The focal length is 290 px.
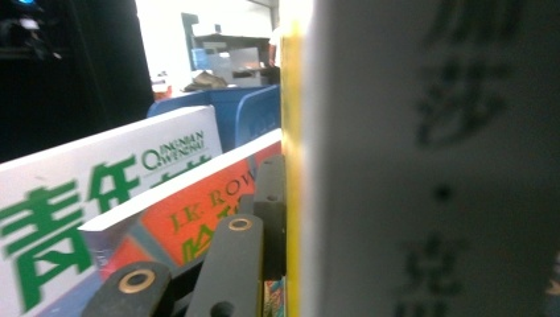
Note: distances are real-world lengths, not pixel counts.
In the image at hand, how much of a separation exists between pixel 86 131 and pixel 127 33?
476 millimetres

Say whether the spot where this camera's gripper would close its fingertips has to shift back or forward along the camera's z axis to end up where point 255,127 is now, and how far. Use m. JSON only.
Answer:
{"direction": "forward", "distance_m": 0.112}

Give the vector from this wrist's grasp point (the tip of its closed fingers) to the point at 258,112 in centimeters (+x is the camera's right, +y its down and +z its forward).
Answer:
(-2.6, -4.3, 11.5)

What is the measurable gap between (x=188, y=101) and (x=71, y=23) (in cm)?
125.0

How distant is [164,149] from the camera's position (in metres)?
0.22

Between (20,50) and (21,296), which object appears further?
(20,50)

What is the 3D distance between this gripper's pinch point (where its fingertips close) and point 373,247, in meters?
0.07

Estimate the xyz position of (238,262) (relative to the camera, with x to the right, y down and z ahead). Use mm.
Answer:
(-9, 23, 63)

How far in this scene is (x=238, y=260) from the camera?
0.209 ft

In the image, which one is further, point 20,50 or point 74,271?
point 20,50

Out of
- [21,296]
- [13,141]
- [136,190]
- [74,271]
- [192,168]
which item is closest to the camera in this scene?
[21,296]

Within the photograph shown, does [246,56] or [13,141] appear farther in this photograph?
[246,56]

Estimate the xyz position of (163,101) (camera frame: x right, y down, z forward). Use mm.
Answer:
(-100, -49, 245)

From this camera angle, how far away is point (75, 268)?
163mm

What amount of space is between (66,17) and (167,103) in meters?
1.29

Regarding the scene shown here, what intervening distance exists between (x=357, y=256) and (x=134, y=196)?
191 mm

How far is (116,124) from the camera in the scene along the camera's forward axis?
1.28 m

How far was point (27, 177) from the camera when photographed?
14.7cm

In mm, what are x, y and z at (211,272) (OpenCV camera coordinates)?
(-14, 24, 60)

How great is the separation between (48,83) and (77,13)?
306 mm

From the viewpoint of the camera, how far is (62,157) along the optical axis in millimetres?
162

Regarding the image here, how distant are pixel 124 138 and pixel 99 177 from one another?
1.24 inches

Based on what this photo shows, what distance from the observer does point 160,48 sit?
289.6 centimetres

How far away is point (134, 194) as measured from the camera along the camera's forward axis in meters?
0.20

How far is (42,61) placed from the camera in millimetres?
1143

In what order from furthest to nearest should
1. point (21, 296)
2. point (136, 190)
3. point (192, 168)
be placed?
point (192, 168), point (136, 190), point (21, 296)

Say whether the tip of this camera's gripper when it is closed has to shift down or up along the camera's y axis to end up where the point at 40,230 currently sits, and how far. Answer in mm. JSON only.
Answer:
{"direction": "down", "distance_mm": 31}
